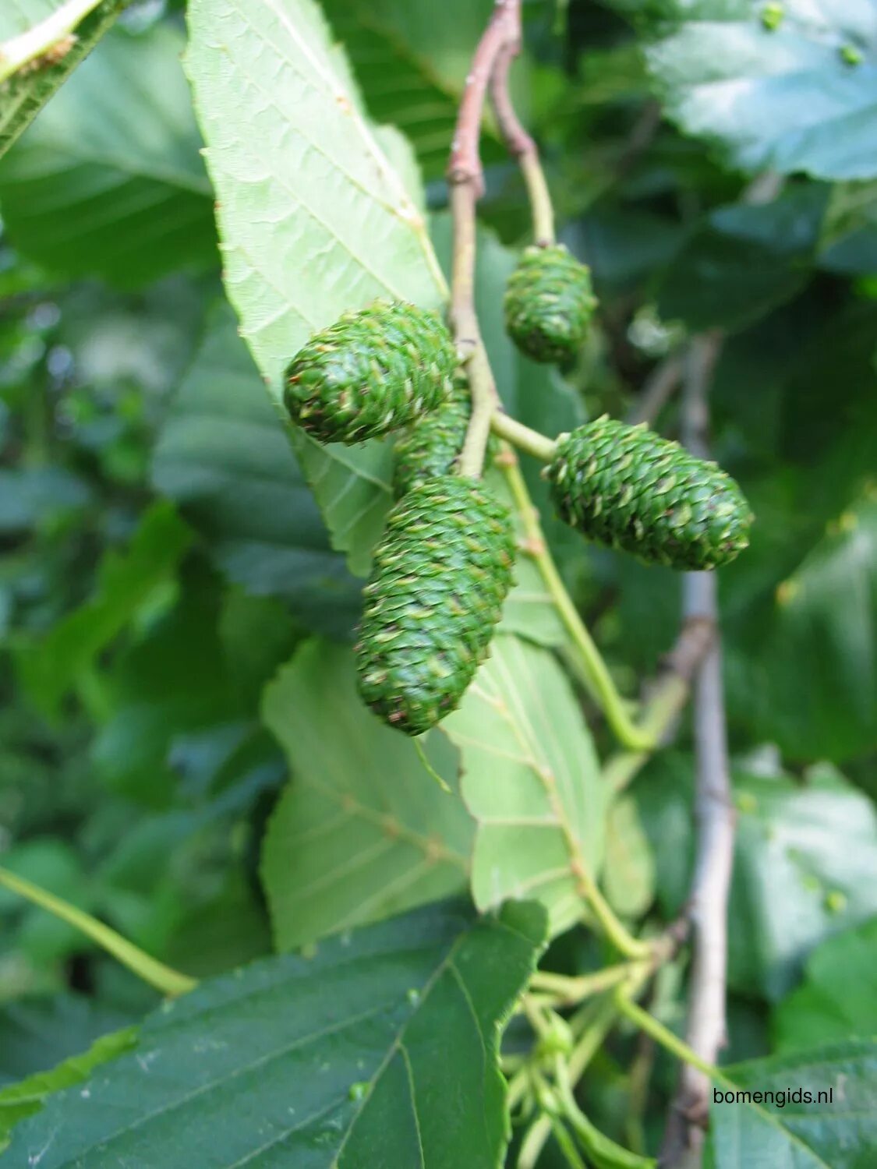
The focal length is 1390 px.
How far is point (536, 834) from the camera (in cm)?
14.2
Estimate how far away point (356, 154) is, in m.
0.125
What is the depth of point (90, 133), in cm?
18.5
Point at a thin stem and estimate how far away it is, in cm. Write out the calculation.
Location: (465, 242)
Edges: (469, 474), (497, 0)
Span in pixels = sqrt((497 - 469)^2 + (474 - 0)^2) = 475 px
Physical span: about 4.2 cm
Depth = focal length * physical span / span in pixels = 1390 * 4.2 / 475 = 12.3 cm
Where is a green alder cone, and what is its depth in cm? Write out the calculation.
Location: (434, 601)
Edges: (399, 727), (467, 479)
Span in pixels = sqrt((467 - 399)^2 + (727 - 479)^2) = 257 px
Physical span: about 1.9 cm
Depth = focal length * physical span / span in pixels = 1390 * 1.9 / 257 = 10.3 cm
